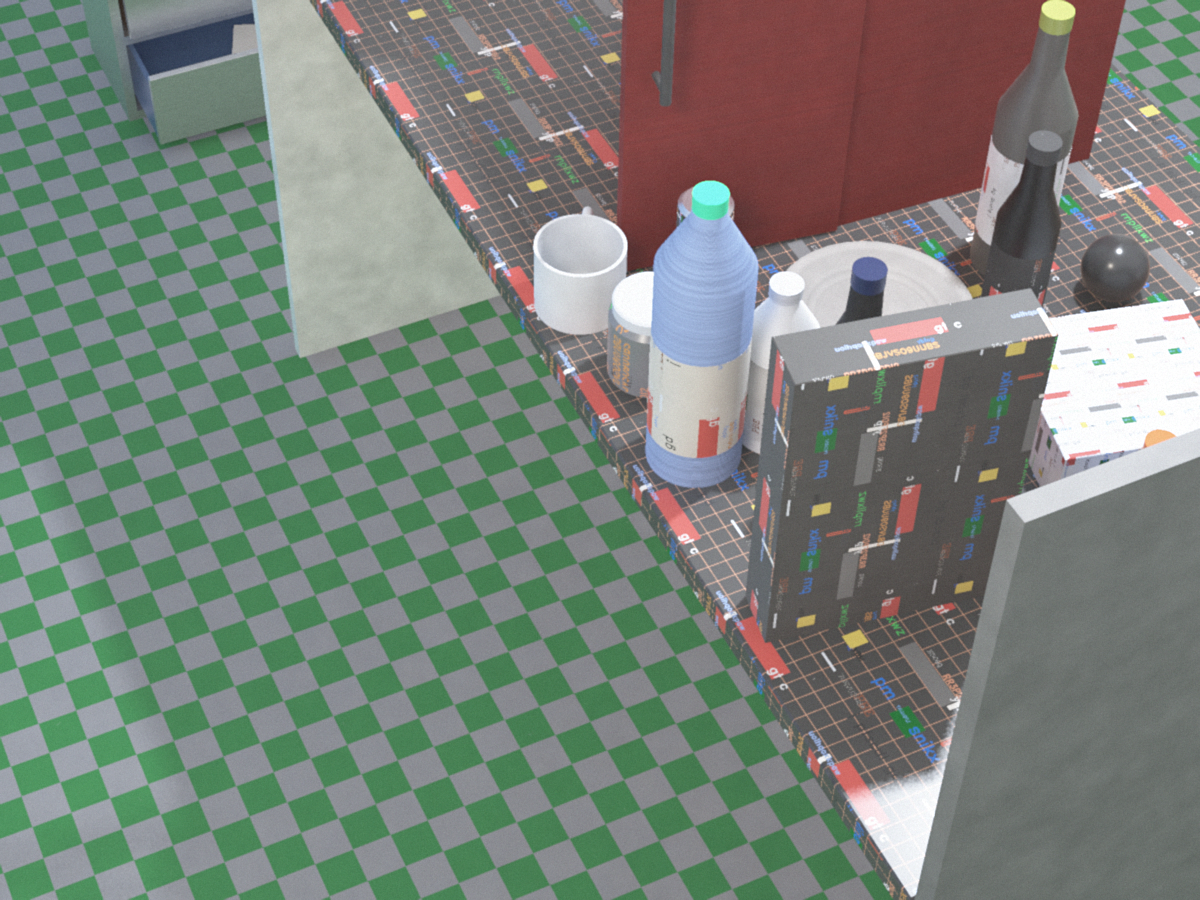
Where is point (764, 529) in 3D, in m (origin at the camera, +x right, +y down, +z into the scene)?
(0.135, 0.065, 1.771)

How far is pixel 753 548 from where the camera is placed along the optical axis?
181.7 centimetres

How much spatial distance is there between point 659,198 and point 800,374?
520 mm

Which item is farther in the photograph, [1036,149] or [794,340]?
[1036,149]

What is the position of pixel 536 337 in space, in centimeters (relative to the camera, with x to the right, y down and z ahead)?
(-6.2, -10.9, 210.4)

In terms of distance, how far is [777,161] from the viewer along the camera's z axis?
2.104m

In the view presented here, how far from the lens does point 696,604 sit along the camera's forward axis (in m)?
2.862

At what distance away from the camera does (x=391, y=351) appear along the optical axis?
10.422 feet

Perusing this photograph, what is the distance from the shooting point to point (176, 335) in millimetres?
3193

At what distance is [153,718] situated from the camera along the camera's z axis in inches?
107.27

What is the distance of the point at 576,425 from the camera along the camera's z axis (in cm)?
308.0

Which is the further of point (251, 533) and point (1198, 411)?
point (251, 533)

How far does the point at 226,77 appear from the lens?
343.1 centimetres

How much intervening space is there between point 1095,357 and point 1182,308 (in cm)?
11.4

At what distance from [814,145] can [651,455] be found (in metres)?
0.369

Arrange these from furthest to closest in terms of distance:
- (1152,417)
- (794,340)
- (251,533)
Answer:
(251,533) → (1152,417) → (794,340)

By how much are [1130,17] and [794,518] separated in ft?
7.618
